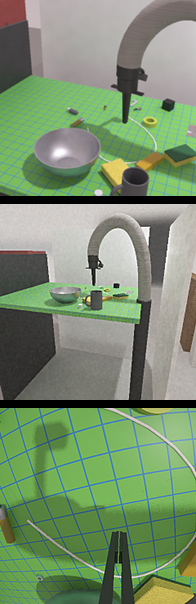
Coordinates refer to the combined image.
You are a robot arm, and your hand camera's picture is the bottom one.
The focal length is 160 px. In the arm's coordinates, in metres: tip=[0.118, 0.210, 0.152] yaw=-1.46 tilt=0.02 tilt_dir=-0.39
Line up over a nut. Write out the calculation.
Nut: at (40, 577)
Where the gripper would land: (119, 507)
Error right in the picture ≈ -0.153 m
Error up in the picture ≈ -0.155 m
Picture right, in the arm's axes = (cos(yaw), sin(yaw)) = (cos(-1.46), sin(-1.46)) = (0.111, -0.994)
Picture up, in the arm's axes = (-sin(yaw), cos(yaw)) = (0.994, 0.111)
Move = error right × picture right + error up × picture up = -0.153 × (0.111, -0.994) + (-0.155) × (0.994, 0.111) = (-0.171, 0.135) m
Target = tip + move = (0.118, 0.210) + (-0.171, 0.135) = (-0.053, 0.345) m
Distance to move = √((-0.171)² + 0.135²) = 0.218 m
Already lined up (within 0.02 m)? 0.218 ≥ 0.02, so no
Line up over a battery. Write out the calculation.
Battery: at (5, 524)
Where the gripper would land: (119, 507)
Error right in the picture ≈ -0.178 m
Error up in the picture ≈ -0.025 m
Picture right, in the arm's axes = (cos(yaw), sin(yaw)) = (cos(-1.46), sin(-1.46)) = (0.111, -0.994)
Picture up, in the arm's axes = (-sin(yaw), cos(yaw)) = (0.994, 0.111)
Move = error right × picture right + error up × picture up = -0.178 × (0.111, -0.994) + (-0.025) × (0.994, 0.111) = (-0.045, 0.174) m
Target = tip + move = (0.118, 0.210) + (-0.045, 0.174) = (0.073, 0.384) m
Distance to move = √((-0.045)² + 0.174²) = 0.180 m
Already lined up (within 0.02 m)? 0.180 ≥ 0.02, so no
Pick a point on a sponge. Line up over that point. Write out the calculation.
Sponge: at (162, 593)
Where the gripper would land: (119, 507)
Error right in the picture ≈ 0.083 m
Error up in the picture ≈ -0.154 m
Picture right, in the arm's axes = (cos(yaw), sin(yaw)) = (cos(-1.46), sin(-1.46)) = (0.111, -0.994)
Picture up, in the arm's axes = (-sin(yaw), cos(yaw)) = (0.994, 0.111)
Move = error right × picture right + error up × picture up = 0.083 × (0.111, -0.994) + (-0.154) × (0.994, 0.111) = (-0.144, -0.100) m
Target = tip + move = (0.118, 0.210) + (-0.144, -0.100) = (-0.026, 0.110) m
Distance to move = √((-0.144)² + (-0.100)²) = 0.175 m
Already lined up (within 0.02 m)? 0.175 ≥ 0.02, so no
